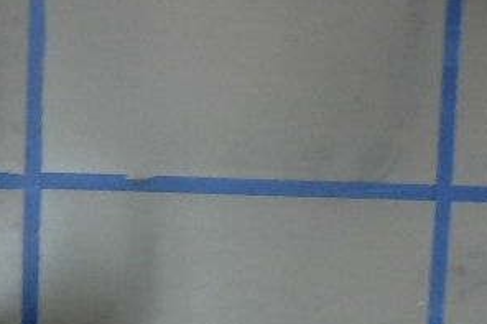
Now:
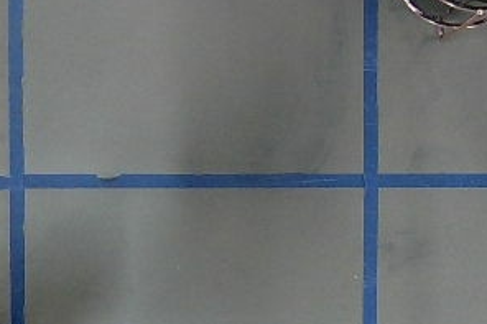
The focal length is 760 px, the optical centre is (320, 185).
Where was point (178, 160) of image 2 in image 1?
[221, 161]
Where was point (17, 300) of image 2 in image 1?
[28, 317]
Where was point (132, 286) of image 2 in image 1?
[162, 305]
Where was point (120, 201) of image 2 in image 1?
[152, 206]
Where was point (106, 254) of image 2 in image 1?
[133, 267]
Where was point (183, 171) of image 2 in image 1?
[227, 175]
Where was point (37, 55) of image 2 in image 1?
[58, 31]
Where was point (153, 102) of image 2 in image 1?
[194, 93]
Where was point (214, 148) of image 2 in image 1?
[263, 149]
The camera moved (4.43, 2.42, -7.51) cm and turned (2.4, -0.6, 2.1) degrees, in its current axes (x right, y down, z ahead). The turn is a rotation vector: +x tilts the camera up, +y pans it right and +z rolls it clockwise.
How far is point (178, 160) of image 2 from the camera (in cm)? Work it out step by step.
Match in image 1: (221, 161)
Lens distortion: small
With the camera's turn undone = (221, 161) rotated by (-2.4, 0.6, -2.1) degrees = (229, 196)
Shift in x = 229 - 178 = 51 px
Pixels from centre = 229 - 320 = -91 px
Depth = (focal length * move right - pixels from centre * move ahead) / shift = (760 * 4.43 - (-91) * (-7.51)) / 51 = (3366.8 - 683.41) / 51 = 2683.39 / 51 = 52.6 cm
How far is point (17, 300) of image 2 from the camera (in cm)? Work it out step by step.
Match in image 1: (28, 317)
Lens distortion: small
With the camera's turn undone = (28, 317) rotated by (-2.4, 0.6, -2.1) degrees = (40, 360)
Shift in y = 360 - 300 = 60 px
Pixels from centre = 360 - 185 = 175 px
Depth = (focal length * move down - pixels from centre * move ahead) / shift = (760 * 2.42 - 175 * (-7.51)) / 60 = (1839.2 - (-1314.25)) / 60 = 3153.45 / 60 = 52.6 cm
